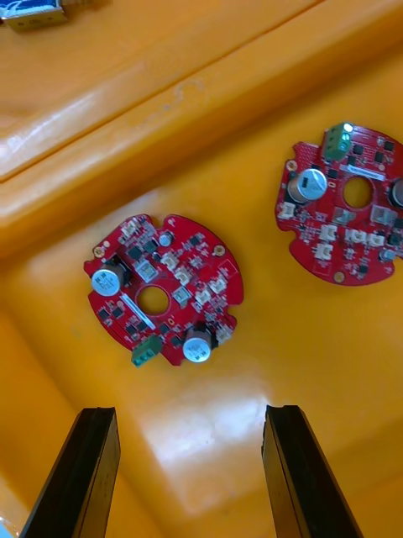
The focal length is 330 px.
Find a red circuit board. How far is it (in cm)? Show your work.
Pixel: (193, 255)
Endpoints: (115, 229), (196, 324)
Span in the image = √((196 - 115)² + (324 - 229)²) = 125 px
Actual span ≈ 7.3 cm
Distance from the camera = focal length × actual span / span in the image = 330 × 7.3 / 125 = 19.3 cm
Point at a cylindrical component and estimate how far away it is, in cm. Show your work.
Pixel: (311, 183)
Endpoints: (292, 198), (324, 175)
Span in the image = √((324 - 292)² + (198 - 175)²) = 39 px
Actual span ≈ 2.0 cm
Distance from the camera = focal length × actual span / span in the image = 330 × 2.0 / 39 = 16.9 cm
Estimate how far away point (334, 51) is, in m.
0.132
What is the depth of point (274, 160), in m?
0.190
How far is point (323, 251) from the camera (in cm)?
18.3
